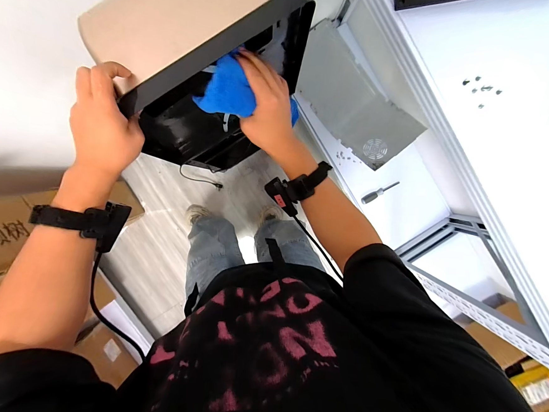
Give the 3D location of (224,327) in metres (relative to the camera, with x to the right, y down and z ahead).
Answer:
(-0.065, 0.160, 0.329)

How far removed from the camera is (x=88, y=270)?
298 mm

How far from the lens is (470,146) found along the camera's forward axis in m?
1.073

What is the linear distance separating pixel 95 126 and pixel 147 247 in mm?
1217

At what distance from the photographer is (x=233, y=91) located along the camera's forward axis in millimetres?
332

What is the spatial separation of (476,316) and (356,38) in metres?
1.216

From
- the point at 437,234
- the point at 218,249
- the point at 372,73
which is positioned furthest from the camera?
the point at 437,234

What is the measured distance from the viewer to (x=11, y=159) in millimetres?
787

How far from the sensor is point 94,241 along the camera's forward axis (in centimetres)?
30.3

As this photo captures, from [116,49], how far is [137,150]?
0.130 m

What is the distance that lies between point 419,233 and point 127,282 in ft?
5.123

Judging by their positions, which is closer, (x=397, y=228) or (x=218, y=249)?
(x=218, y=249)

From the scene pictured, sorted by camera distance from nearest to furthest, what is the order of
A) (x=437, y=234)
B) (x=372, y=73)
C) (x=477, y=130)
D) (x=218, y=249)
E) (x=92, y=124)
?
1. (x=92, y=124)
2. (x=218, y=249)
3. (x=477, y=130)
4. (x=372, y=73)
5. (x=437, y=234)

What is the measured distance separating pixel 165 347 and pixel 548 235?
3.519ft

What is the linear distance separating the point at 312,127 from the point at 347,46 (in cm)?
39.1

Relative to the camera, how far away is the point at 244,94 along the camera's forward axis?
0.341 m

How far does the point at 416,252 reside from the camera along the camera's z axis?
128.1 cm

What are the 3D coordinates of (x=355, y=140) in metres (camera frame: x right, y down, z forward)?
(0.416, -0.334, 1.263)

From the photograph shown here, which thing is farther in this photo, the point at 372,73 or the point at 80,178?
the point at 372,73

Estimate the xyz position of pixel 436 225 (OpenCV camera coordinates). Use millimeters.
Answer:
(844, 103, 1285)

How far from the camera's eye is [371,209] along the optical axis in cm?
128.8

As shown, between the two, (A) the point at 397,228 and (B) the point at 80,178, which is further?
(A) the point at 397,228

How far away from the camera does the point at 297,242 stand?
2.462ft
